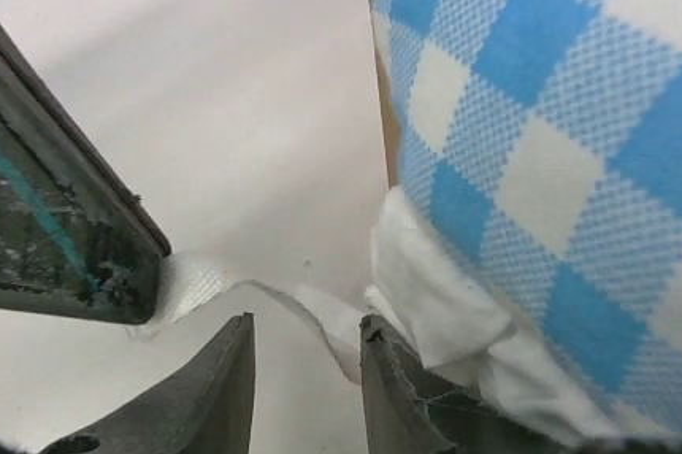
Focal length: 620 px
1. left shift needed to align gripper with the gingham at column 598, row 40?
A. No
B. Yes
A.
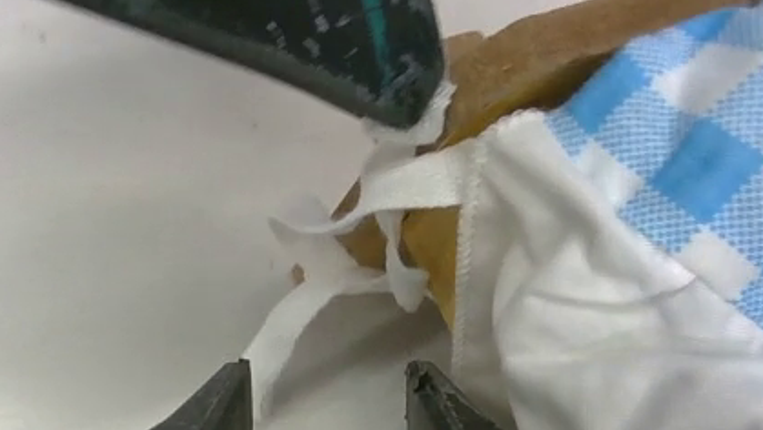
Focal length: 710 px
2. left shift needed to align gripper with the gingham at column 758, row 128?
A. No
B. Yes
A.
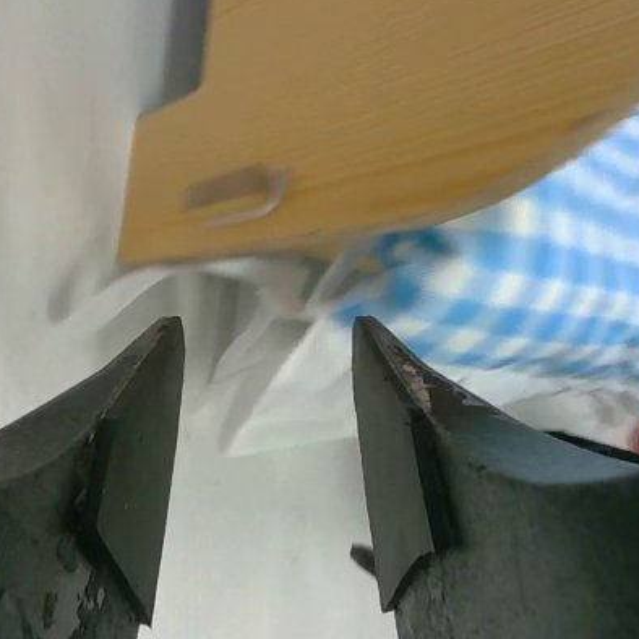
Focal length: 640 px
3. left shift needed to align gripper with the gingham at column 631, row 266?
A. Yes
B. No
B.
